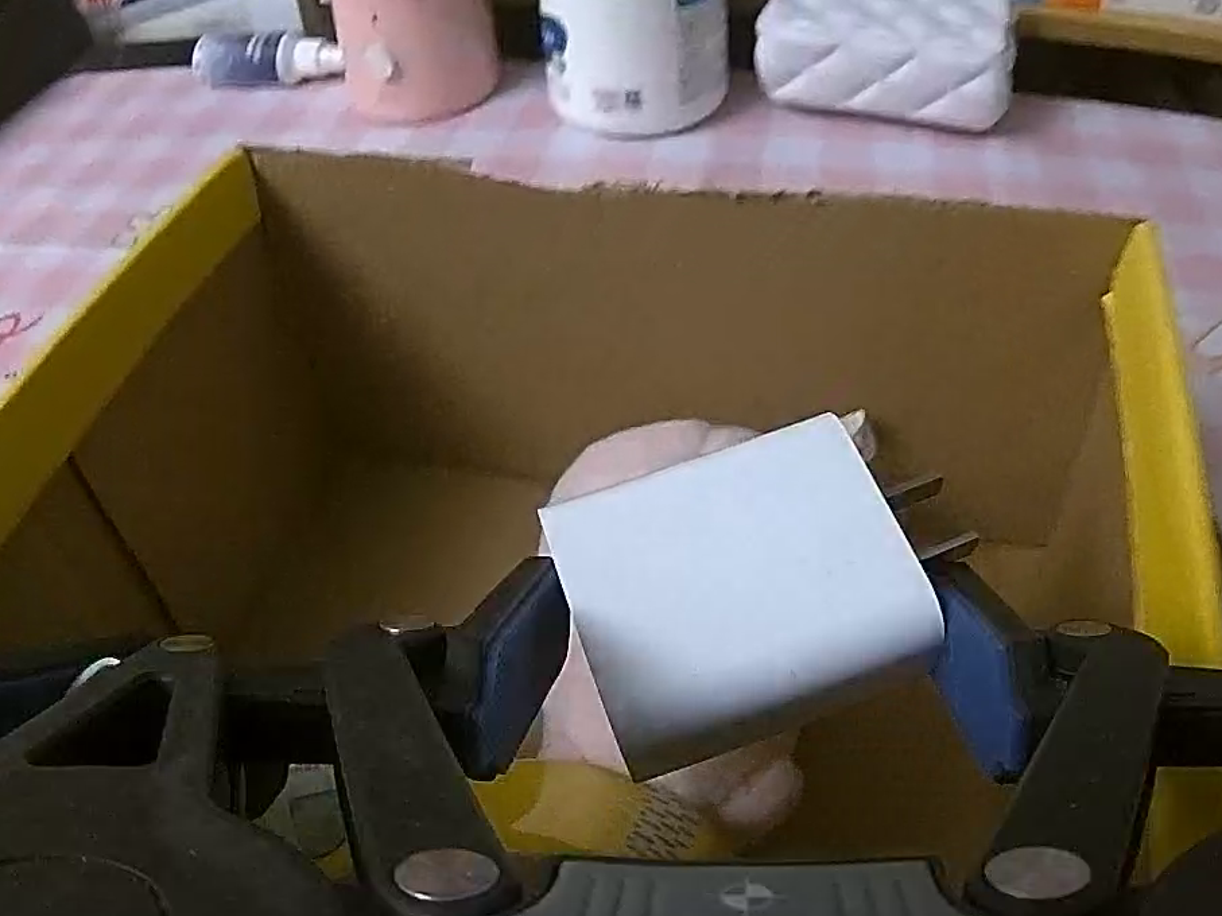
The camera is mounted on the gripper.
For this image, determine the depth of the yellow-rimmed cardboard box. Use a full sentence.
The distance from the camera to the yellow-rimmed cardboard box comes out to 7.1 inches.
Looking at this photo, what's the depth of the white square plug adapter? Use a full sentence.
Relative to the camera, the white square plug adapter sits at a depth of 4.9 inches.
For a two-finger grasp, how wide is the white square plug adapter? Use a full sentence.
The width across the white square plug adapter works out to 1.7 inches.
